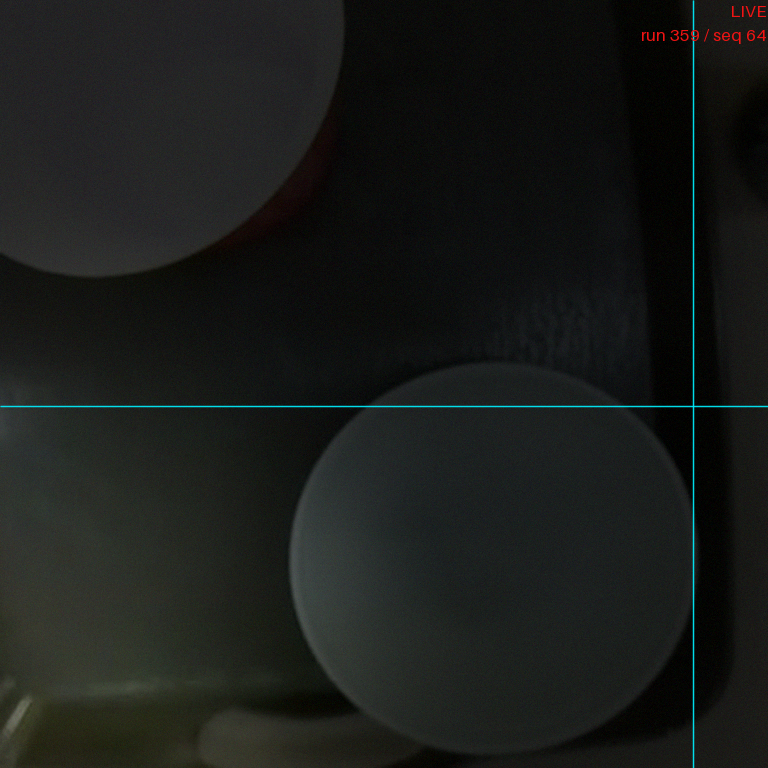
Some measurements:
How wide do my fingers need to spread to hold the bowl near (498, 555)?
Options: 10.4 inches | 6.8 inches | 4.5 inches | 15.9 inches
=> 4.5 inches
